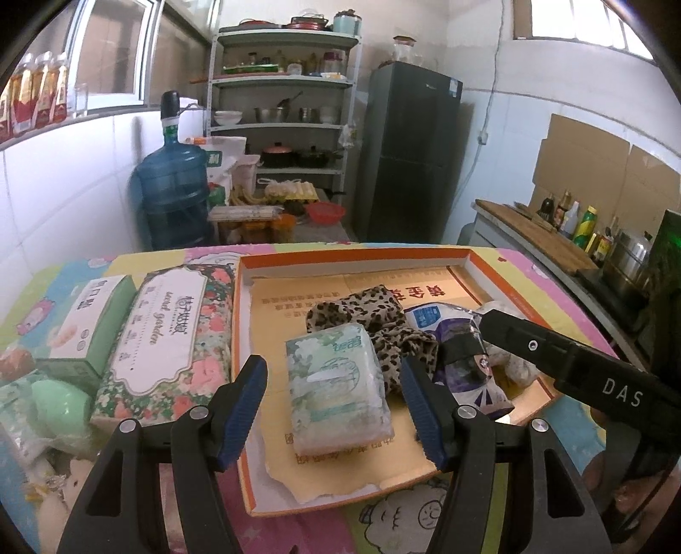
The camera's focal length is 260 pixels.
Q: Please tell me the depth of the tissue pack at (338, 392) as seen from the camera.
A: about 5.5 in
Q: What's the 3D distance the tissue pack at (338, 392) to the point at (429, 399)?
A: about 2.7 in
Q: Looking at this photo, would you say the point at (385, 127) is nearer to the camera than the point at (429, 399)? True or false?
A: false
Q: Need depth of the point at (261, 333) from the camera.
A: about 8.5 in
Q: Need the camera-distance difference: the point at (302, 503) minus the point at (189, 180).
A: about -24.3 in
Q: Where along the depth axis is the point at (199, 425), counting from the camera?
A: about 2.6 in
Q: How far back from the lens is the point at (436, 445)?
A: about 2.6 in
